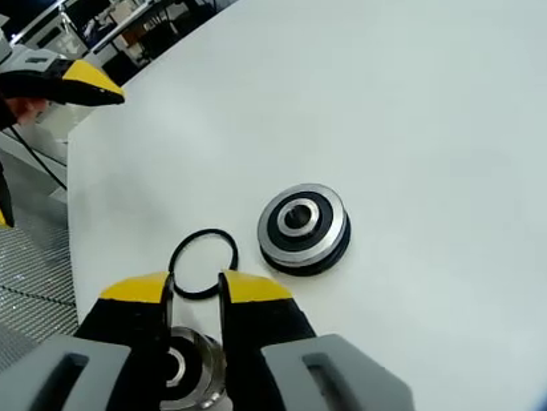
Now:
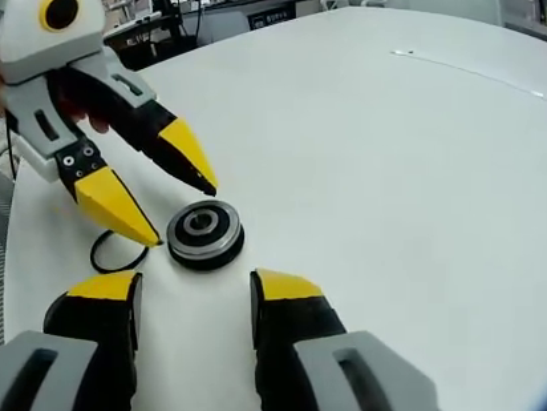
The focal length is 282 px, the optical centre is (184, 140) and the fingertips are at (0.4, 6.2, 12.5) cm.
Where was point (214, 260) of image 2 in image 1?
[322, 263]
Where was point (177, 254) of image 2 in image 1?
[275, 262]
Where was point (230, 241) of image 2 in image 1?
[338, 235]
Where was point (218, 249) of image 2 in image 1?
[325, 249]
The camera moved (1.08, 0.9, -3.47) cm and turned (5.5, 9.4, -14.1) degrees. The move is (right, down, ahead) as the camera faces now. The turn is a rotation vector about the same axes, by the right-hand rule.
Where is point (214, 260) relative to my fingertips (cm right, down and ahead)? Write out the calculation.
Match in image 1: (322, 263)
Lens distortion: too large to triangulate
Depth ≈ 13.6 cm
Right of the camera ≈ 1.6 cm
Down from the camera ≈ 6.2 cm
Offset = (right, down, depth) − fingertips = (1.6, 6.2, 13.6) − (0.4, 6.2, 12.5) = (1.2, 0.0, 1.1) cm
Would the fingertips close on that exact spot? maybe
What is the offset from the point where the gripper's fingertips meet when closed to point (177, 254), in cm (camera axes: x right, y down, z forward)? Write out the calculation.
Match in image 1: (275, 262)
Lens distortion: too large to triangulate
Depth ≈ 14.2 cm
Right of the camera ≈ -0.4 cm
Down from the camera ≈ 6.1 cm
Offset = (right, down, depth) − fingertips = (-0.4, 6.1, 14.2) − (0.4, 6.2, 12.5) = (-0.8, -0.1, 1.7) cm
Would the fingertips close on that exact spot? no
